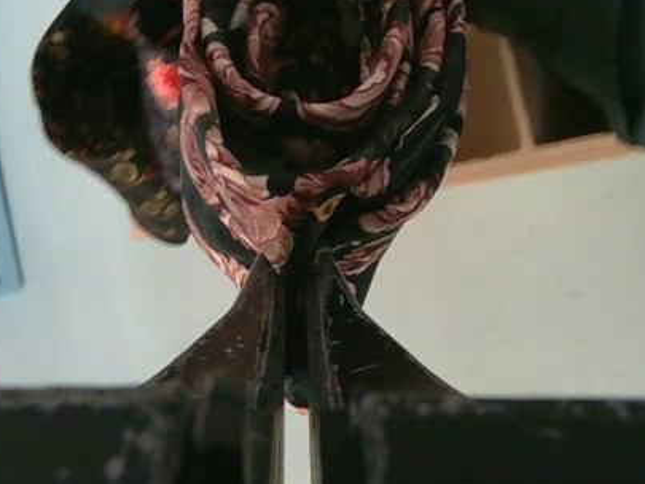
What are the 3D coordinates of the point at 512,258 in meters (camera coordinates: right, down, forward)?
(0.072, 0.006, 0.263)

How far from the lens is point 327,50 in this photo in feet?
0.476

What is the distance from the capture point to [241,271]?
0.134 meters

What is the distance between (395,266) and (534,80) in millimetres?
132

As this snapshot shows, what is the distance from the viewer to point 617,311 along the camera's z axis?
239 mm

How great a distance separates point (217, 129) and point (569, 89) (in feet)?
0.363

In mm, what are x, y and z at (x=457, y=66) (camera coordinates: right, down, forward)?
(27, -35, 133)

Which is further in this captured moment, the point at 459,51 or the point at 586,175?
the point at 586,175

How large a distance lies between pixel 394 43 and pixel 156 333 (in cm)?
37.7

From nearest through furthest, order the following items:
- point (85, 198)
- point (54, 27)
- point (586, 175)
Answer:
1. point (586, 175)
2. point (54, 27)
3. point (85, 198)

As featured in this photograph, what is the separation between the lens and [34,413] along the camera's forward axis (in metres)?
0.034

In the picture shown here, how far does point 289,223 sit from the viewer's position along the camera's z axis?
0.120 metres

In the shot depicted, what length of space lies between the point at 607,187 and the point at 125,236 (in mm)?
341

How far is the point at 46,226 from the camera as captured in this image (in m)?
0.574

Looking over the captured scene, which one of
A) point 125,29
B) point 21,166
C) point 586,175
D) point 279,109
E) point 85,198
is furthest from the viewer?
point 21,166

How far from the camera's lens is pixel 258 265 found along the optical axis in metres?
0.130

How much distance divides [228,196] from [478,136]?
109mm

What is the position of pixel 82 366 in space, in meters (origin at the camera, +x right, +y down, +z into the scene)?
(-0.201, 0.104, 0.576)

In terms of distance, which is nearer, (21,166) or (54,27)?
(54,27)

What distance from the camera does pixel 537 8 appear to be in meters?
0.147

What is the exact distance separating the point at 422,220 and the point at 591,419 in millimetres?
258

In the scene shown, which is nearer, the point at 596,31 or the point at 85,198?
the point at 596,31

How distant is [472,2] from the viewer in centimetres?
16.2
